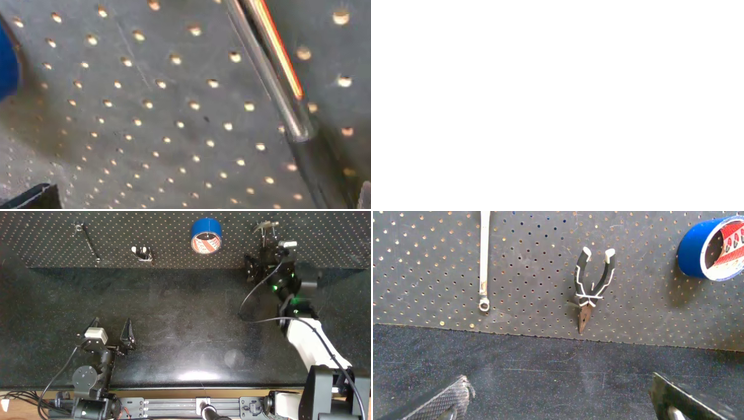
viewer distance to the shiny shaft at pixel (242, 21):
0.11 m.
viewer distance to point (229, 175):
0.18 m.
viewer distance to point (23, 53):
0.18 m.
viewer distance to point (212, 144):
0.17 m.
